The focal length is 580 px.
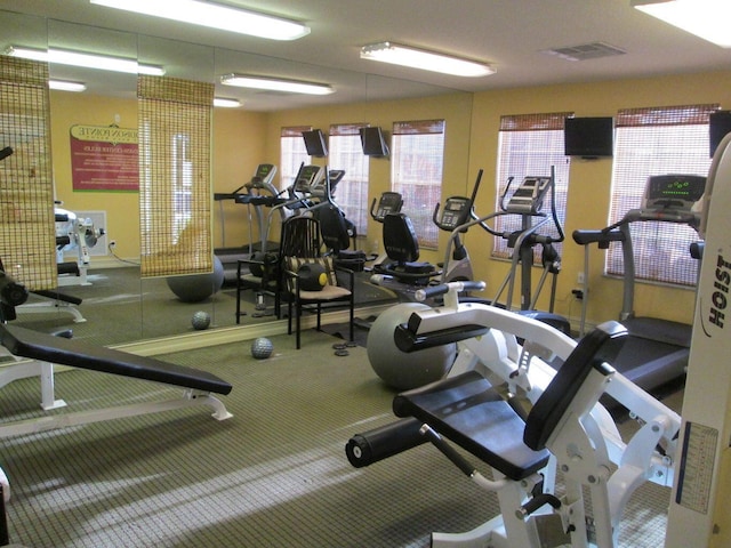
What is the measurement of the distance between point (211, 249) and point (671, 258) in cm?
376

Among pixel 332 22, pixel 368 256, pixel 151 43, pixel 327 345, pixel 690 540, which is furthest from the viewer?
pixel 368 256

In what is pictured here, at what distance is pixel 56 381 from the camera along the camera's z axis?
3.74 m

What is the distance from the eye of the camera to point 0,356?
3527 mm

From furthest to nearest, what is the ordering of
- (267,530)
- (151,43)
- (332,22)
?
(151,43)
(332,22)
(267,530)

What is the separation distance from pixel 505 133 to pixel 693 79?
1746 mm

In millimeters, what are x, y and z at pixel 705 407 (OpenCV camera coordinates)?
(764, 299, 1294)

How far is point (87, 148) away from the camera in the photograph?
13.7ft

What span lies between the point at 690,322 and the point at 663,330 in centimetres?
45

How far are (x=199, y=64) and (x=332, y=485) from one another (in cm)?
318

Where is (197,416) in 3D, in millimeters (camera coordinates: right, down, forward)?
(-964, 814, 3295)

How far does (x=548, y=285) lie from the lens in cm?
554

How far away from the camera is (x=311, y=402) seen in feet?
11.5

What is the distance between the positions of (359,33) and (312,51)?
0.72m

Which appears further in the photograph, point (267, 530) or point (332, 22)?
point (332, 22)

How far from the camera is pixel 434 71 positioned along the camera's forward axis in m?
4.82

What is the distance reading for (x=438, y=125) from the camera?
230 inches

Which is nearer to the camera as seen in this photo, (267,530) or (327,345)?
(267,530)

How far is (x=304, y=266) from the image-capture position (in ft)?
15.4

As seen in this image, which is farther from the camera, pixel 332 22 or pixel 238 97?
pixel 238 97

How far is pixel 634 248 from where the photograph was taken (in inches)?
197

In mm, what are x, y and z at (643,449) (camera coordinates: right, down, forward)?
(895, 564, 1853)

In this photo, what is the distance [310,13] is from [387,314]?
6.22 ft
